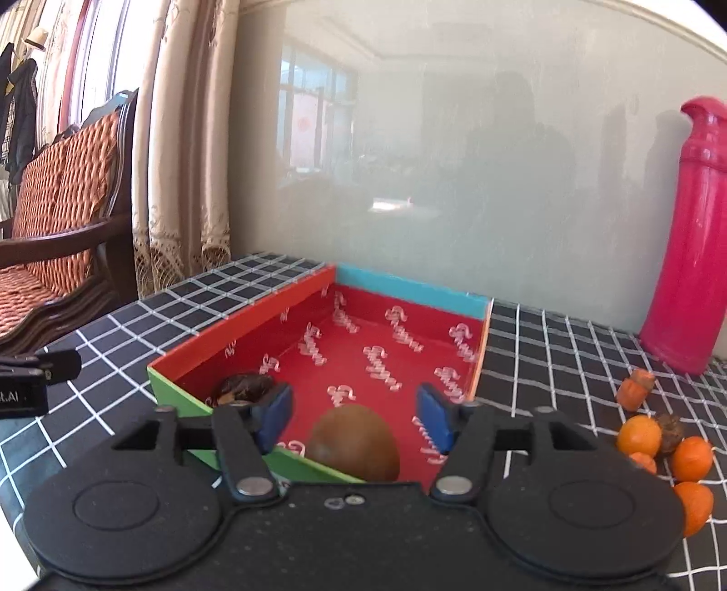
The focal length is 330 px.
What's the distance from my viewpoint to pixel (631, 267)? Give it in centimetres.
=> 38.5 cm
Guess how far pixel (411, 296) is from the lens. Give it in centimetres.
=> 33.3 cm
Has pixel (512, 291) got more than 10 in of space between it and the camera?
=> Yes
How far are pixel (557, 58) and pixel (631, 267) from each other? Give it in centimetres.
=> 33.5 cm
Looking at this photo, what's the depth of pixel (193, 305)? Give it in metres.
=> 0.369 m
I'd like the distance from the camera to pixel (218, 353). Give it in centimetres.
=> 21.8 cm
